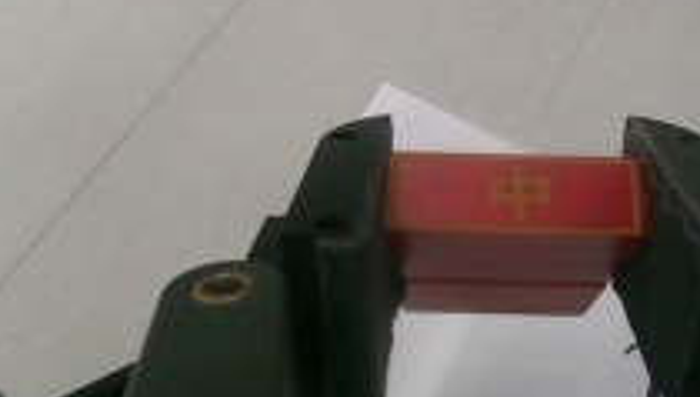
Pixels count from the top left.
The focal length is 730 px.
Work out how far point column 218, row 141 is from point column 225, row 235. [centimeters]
About 2.7 cm.

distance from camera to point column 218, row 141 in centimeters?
19.7 cm, roughly.

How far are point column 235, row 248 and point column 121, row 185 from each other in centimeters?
About 3.4 cm.

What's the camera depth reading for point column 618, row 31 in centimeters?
Maybe 21.0 cm.

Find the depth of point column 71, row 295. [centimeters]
18.0 cm or so.

